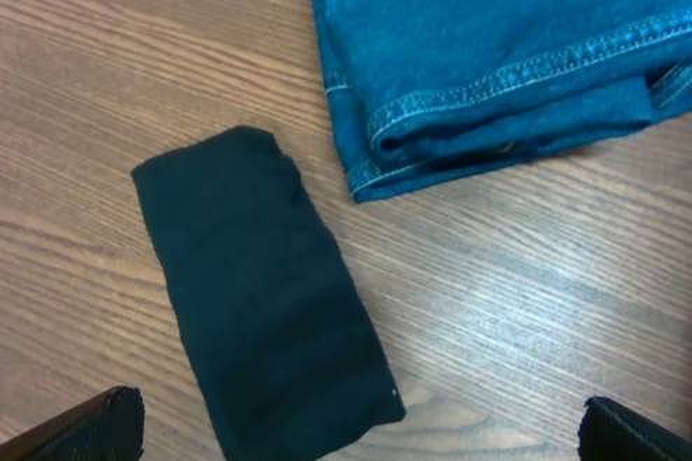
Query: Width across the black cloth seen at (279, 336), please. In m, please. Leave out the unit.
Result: 0.10
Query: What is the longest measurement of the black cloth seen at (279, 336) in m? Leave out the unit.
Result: 0.19
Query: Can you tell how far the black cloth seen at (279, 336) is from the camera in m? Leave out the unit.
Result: 0.24
